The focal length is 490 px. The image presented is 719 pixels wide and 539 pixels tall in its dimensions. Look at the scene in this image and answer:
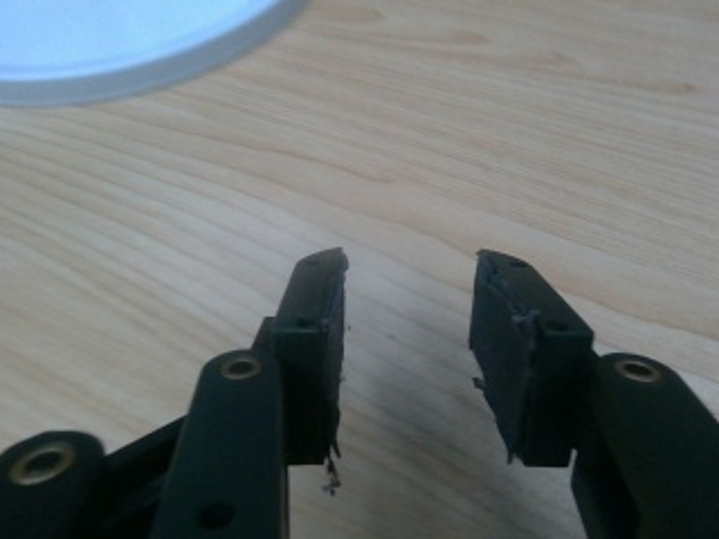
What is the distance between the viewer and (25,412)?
0.407ft

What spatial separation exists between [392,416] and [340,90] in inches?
5.12

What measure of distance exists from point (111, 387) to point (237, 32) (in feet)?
0.496

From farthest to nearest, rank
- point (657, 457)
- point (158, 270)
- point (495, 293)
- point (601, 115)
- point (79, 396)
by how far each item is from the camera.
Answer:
point (601, 115), point (158, 270), point (79, 396), point (495, 293), point (657, 457)

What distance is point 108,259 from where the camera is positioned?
0.150 meters

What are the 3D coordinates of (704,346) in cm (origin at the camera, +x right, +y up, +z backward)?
(9.1, -2.1, -12.8)

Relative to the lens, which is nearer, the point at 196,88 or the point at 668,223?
the point at 668,223

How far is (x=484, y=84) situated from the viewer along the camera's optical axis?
0.631 ft

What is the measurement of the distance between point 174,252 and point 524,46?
16.5 cm

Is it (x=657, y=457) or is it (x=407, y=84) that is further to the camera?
(x=407, y=84)

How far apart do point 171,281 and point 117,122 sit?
0.082 metres

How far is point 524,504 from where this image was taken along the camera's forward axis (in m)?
0.109

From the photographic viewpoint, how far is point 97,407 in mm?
124

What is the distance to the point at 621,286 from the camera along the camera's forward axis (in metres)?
0.139

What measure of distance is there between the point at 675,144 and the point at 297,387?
0.165 metres

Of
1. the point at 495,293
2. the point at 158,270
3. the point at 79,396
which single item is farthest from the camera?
the point at 158,270

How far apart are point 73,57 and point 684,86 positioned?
0.241 metres

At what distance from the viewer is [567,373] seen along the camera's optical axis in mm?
75

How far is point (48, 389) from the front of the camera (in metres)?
0.127

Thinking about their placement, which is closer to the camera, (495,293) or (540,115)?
(495,293)

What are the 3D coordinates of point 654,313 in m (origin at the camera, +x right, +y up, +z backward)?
(0.082, -0.012, -0.134)

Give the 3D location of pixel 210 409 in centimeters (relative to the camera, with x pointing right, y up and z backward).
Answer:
(-1.9, -1.8, -6.3)

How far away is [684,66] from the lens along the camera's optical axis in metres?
0.195
